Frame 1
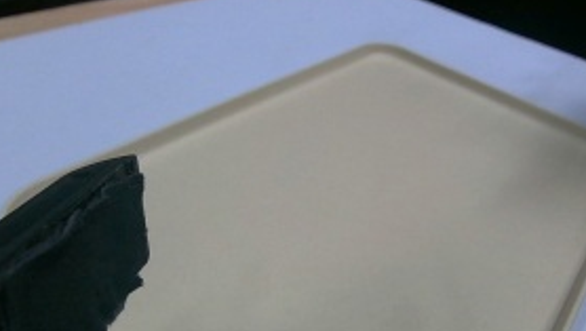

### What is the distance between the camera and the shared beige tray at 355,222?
About 0.281 m.

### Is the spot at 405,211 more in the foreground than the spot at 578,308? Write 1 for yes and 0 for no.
0

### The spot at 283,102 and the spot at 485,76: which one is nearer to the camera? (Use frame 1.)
The spot at 283,102.

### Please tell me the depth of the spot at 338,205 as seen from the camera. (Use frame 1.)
About 0.291 m.

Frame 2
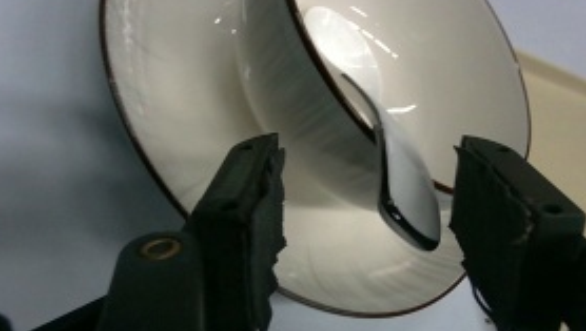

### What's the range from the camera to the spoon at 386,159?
About 0.100 m.

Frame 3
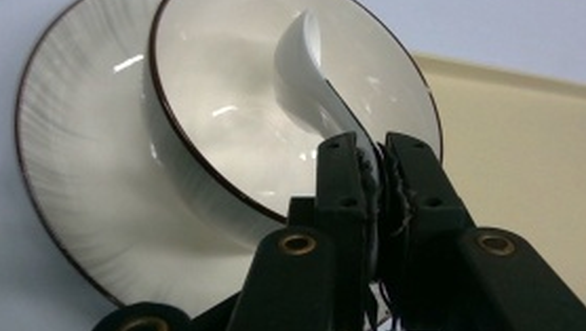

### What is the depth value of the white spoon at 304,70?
About 0.148 m.

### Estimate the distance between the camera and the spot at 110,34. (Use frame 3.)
About 0.198 m.

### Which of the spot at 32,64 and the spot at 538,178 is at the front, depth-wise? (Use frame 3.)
The spot at 32,64.

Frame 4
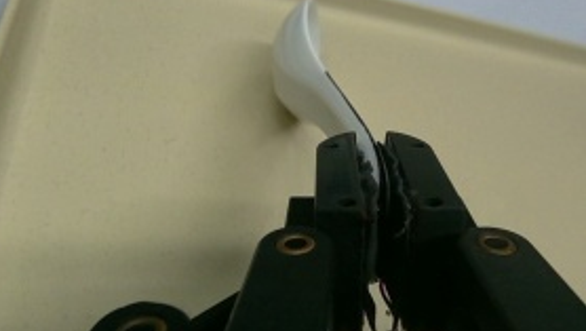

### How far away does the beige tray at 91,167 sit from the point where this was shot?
About 0.145 m.

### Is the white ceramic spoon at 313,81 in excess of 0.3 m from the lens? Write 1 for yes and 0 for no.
0

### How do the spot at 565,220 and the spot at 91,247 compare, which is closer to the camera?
The spot at 91,247.

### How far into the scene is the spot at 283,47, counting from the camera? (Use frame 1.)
About 0.471 m.

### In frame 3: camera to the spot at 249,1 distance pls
About 0.175 m.

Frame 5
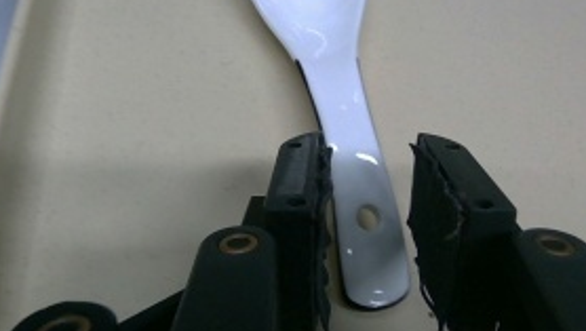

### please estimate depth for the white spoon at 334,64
About 0.135 m.

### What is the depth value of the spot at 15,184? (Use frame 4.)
About 0.134 m.

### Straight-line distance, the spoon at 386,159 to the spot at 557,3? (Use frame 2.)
About 0.495 m.

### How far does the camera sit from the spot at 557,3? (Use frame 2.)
About 0.476 m.

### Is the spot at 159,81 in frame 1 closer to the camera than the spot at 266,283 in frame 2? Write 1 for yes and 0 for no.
0

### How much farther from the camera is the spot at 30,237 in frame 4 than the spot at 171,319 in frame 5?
0.057 m.

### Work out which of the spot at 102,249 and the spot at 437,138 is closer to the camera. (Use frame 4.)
The spot at 102,249.

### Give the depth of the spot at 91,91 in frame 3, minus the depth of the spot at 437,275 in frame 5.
0.104 m.

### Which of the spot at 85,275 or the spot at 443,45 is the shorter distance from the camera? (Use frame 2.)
The spot at 85,275.

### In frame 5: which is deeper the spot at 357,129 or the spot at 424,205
The spot at 357,129.

